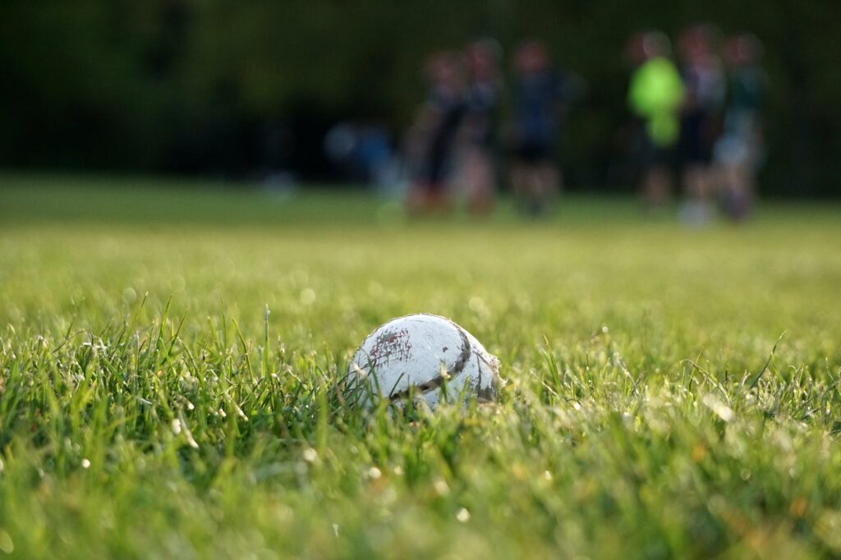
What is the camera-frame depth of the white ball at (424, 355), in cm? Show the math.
Opposite edges: (347, 375), (501, 379)
True span parallel to the image plane ≈ 35.0 cm
Apparent span = √((501 - 347)² + (379 - 375)²) = 154 px
Focal length ≈ 1010 px
Distance = focal length × true span / apparent span = 1010 × 35.0 / 154 = 229.5 cm
